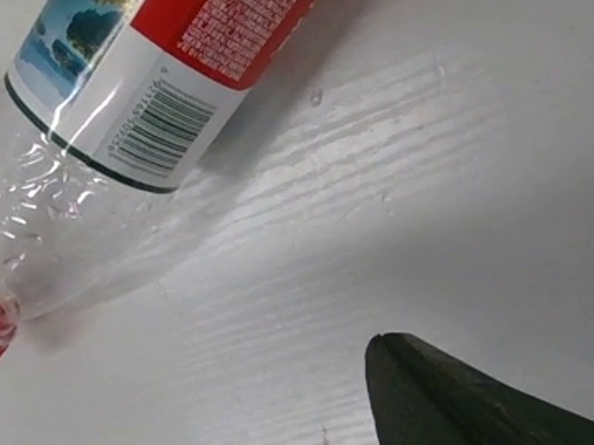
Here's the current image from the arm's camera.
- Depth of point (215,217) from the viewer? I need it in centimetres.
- Close to 24.2 cm.
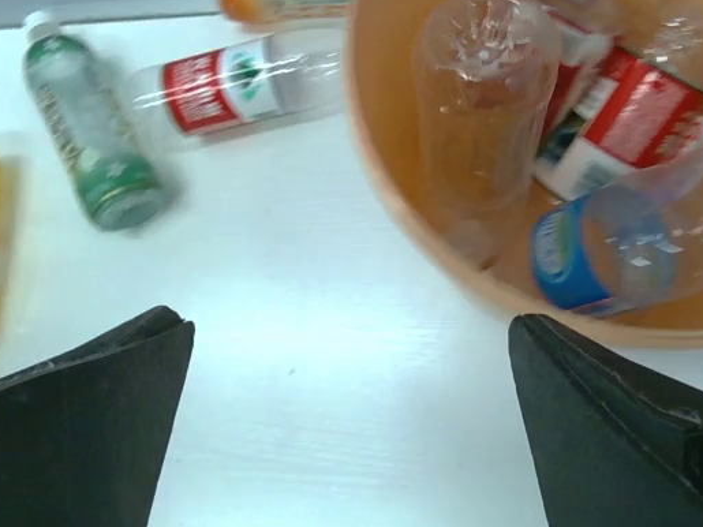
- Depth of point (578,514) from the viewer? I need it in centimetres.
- Close to 10.4 cm.
